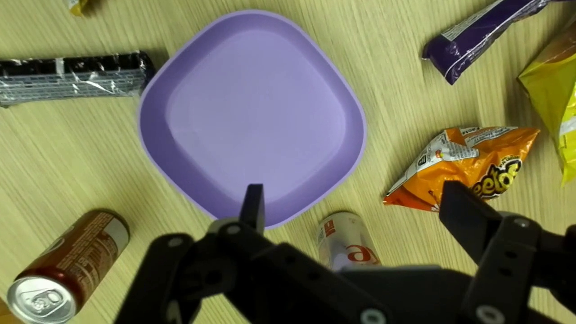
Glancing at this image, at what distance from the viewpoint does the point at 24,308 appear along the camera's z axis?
0.269 meters

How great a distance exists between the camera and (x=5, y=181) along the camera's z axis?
0.342 metres

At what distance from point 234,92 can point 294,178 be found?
10.6 centimetres

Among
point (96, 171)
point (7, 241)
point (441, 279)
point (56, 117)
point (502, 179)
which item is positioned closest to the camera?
point (441, 279)

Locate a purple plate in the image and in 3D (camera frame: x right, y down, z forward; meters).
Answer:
[257, 116], at (-0.033, -0.040, 0.319)

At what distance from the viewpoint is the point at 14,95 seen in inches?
11.44

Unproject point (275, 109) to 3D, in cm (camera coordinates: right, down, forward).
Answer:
(-1.5, -4.7, 31.6)

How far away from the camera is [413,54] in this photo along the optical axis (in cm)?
30.2

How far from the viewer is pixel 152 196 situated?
35.2cm

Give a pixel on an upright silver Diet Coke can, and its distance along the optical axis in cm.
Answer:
(344, 238), 31.1 cm

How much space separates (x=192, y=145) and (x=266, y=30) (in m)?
0.132

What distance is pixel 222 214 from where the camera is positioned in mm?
332

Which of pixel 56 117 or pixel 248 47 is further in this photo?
pixel 56 117

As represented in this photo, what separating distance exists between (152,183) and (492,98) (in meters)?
0.352

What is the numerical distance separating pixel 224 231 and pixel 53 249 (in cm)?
26.1

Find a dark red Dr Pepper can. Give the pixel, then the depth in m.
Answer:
(77, 260), 0.284 m

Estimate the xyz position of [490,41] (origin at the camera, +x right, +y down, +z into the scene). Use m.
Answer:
(0.162, -0.095, 0.267)

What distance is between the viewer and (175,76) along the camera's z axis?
0.296 m

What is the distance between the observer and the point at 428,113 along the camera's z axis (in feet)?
1.057

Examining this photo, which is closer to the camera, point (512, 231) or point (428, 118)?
point (512, 231)
